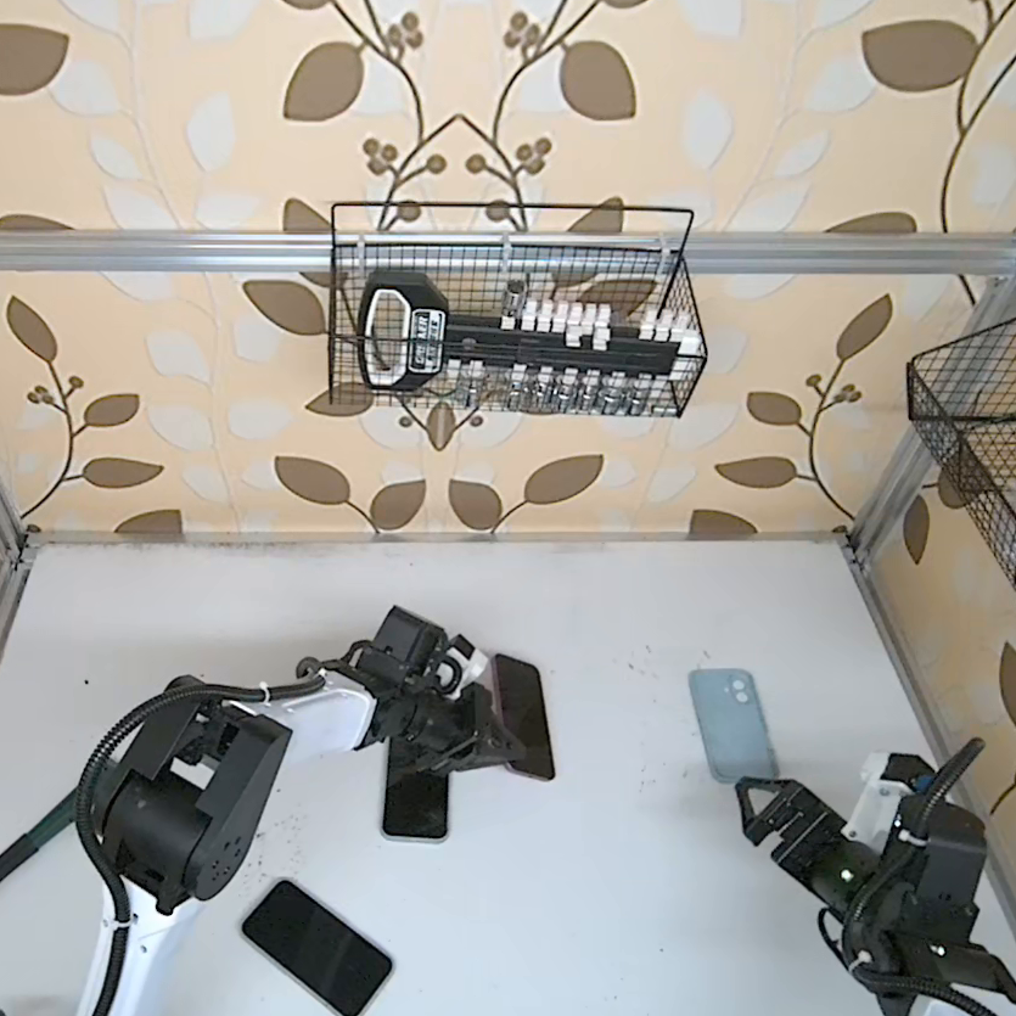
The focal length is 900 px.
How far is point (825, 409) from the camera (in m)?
1.097
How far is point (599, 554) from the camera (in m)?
1.216
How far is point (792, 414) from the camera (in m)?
1.108
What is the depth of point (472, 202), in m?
0.906
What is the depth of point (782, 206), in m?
0.910
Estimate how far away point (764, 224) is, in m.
0.924
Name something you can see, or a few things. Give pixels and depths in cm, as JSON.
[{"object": "black socket holder tool", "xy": [408, 338], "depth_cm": 85.2}, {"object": "black phone tilted front", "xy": [288, 925], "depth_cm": 88.1}]
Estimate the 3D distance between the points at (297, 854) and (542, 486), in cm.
58.4
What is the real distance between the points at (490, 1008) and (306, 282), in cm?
76.8
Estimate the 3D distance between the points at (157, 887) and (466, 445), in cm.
73.2
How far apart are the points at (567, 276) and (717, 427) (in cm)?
31.7
